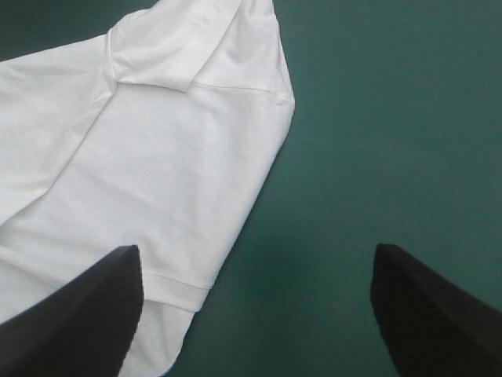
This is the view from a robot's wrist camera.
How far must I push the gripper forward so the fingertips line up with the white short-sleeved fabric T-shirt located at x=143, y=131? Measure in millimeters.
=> 236
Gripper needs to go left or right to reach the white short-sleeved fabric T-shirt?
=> left
